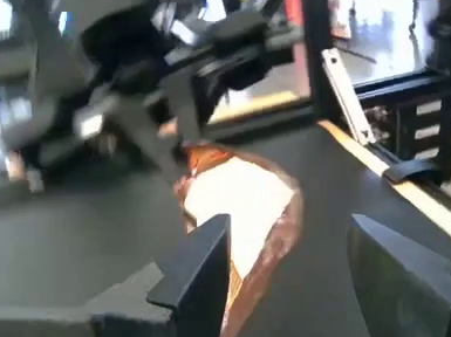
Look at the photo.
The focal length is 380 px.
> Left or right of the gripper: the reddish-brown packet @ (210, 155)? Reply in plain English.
Relative to the end effector, the reddish-brown packet @ (210, 155) falls on the left.
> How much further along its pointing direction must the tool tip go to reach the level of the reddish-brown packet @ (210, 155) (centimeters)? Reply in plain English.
Along the gripper's pointing direction, the reddish-brown packet @ (210, 155) lies ahead of the fingertips by 12.2 cm.
